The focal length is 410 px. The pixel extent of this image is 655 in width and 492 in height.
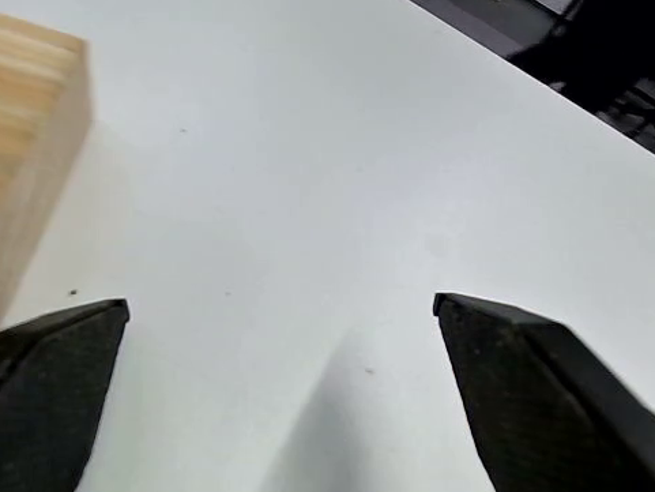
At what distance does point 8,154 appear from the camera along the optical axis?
0.314 feet

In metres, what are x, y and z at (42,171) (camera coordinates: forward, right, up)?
(0.109, -0.079, 0.021)

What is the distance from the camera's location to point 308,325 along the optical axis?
12.9 centimetres

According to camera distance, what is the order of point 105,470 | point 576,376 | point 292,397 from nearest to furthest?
point 576,376 → point 105,470 → point 292,397

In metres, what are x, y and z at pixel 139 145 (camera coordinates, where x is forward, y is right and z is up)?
(0.150, -0.070, 0.038)

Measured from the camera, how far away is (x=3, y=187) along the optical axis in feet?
0.294

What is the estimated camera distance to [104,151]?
5.59 inches

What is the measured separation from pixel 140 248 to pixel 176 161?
4.3 cm

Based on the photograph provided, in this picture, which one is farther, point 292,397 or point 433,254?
point 433,254

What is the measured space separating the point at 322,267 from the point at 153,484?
0.083 metres

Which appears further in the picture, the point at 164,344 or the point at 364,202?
the point at 364,202

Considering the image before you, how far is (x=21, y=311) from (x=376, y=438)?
10.1cm

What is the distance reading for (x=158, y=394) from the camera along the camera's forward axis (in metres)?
0.100

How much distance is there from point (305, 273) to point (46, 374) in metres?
0.088

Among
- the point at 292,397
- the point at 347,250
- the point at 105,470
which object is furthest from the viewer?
the point at 347,250

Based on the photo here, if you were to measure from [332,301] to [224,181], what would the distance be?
0.203 feet

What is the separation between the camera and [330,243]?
0.155m

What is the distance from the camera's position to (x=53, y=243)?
11.5 cm

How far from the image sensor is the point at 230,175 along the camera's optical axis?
15.8 centimetres

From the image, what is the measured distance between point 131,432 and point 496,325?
0.084 meters

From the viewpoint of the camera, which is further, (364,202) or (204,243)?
(364,202)

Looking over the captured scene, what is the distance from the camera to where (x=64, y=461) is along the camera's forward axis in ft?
0.227

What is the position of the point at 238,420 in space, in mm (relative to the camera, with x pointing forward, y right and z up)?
(104, -23, -45)
